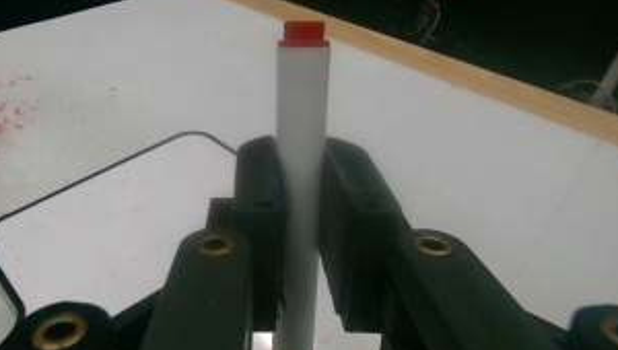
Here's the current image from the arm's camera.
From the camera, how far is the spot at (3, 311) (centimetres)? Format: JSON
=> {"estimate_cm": 20}
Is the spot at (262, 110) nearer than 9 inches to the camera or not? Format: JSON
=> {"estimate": false}
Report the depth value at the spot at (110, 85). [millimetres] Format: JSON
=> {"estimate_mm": 373}
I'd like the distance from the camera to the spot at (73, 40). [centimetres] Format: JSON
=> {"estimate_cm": 44}
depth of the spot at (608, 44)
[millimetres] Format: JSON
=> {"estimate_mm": 1475}
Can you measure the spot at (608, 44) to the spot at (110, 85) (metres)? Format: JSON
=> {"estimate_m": 1.59}
